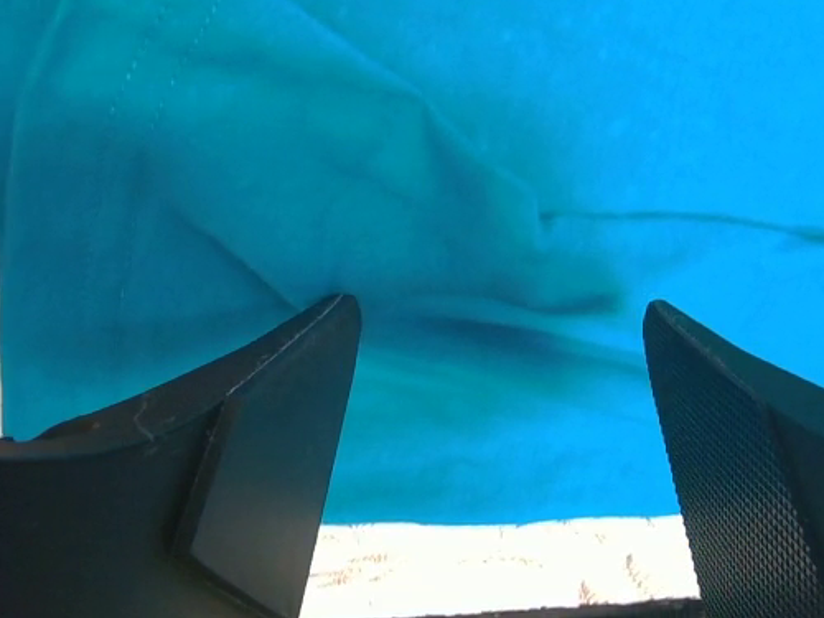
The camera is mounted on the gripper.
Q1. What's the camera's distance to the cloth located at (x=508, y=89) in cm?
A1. 14.5

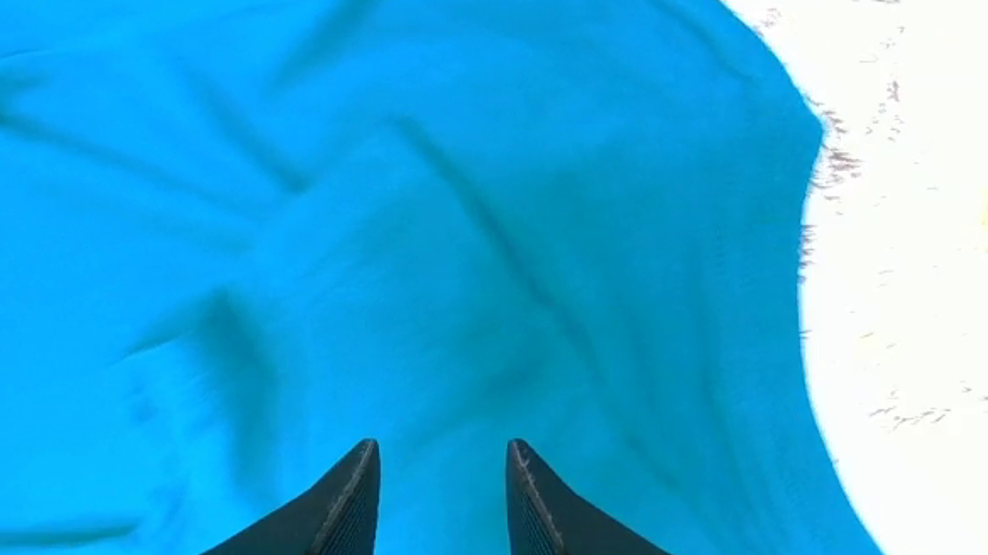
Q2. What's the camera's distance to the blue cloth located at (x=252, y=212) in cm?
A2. 22.7

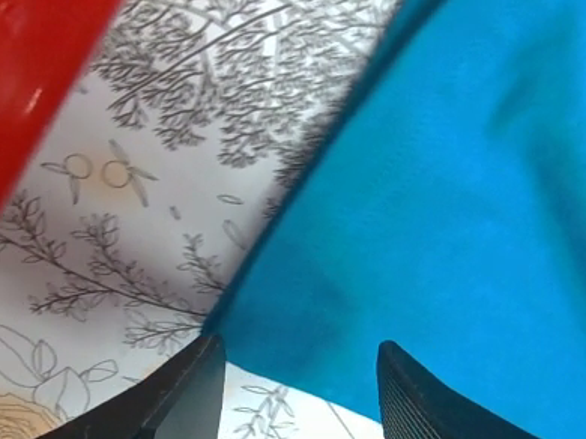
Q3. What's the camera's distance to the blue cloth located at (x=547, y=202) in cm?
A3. 16.0

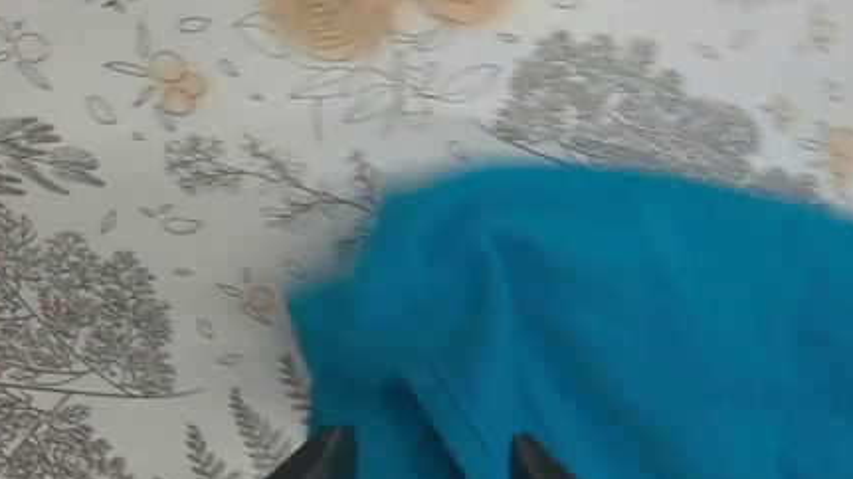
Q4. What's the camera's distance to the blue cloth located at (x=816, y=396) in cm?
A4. 26.5

